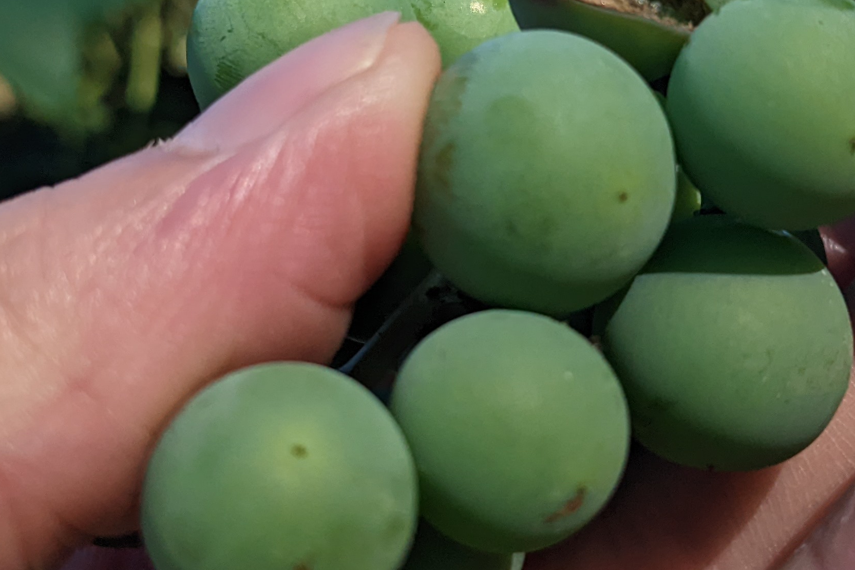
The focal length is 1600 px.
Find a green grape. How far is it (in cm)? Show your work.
Pixel: (542, 172)
Opposite edges: (535, 311), (552, 32)
Size in pixels = √((552 - 535)² + (311 - 32)²) = 280 px
True size ≈ 1.7 cm
Distance = focal length × true size / size in pixels = 1600 × 1.7 / 280 = 9.7 cm
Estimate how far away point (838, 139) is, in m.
0.098
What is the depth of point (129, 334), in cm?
10.6
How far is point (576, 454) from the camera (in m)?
0.093
